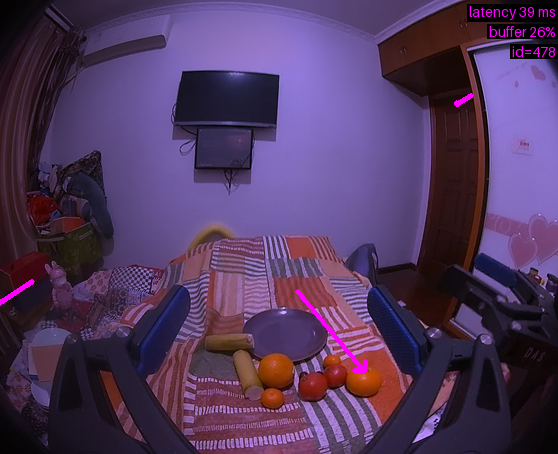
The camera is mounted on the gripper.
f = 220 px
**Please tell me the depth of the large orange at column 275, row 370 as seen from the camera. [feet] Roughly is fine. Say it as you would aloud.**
One foot

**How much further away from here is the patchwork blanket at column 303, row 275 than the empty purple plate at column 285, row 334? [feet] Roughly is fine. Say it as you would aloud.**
One foot

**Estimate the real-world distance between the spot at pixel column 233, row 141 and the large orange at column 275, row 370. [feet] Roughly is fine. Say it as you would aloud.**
Four feet

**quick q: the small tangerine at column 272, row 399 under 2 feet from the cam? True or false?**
True

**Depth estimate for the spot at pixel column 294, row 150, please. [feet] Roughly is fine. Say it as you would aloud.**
Five feet

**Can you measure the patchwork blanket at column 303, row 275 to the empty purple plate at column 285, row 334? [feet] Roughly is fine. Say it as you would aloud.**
One foot

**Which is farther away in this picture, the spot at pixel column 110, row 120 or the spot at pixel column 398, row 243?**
The spot at pixel column 398, row 243

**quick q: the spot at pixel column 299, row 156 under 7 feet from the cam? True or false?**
True

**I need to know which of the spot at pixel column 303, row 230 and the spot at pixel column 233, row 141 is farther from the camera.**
The spot at pixel column 303, row 230

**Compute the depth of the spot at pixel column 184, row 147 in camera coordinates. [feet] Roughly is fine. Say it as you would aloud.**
Four feet

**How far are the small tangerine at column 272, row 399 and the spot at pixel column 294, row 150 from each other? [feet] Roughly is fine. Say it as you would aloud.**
Five feet

